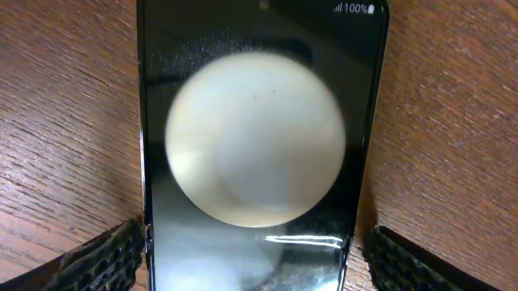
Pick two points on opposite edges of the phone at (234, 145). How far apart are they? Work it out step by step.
Actual size ≈ 7.5 cm
Opposite edges: (141, 145), (367, 145)
Size in pixels = 367 − 141 = 226 px
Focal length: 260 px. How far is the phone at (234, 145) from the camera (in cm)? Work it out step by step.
Depth = focal length × actual size / size in pixels = 260 × 7.5 / 226 = 8.6 cm
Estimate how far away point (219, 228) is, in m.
0.088
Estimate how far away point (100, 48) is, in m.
0.088
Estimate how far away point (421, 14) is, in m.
0.086
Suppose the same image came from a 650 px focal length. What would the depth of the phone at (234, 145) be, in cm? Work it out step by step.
Depth = focal length × actual size / size in pixels = 650 × 7.5 / 226 = 21.6 cm
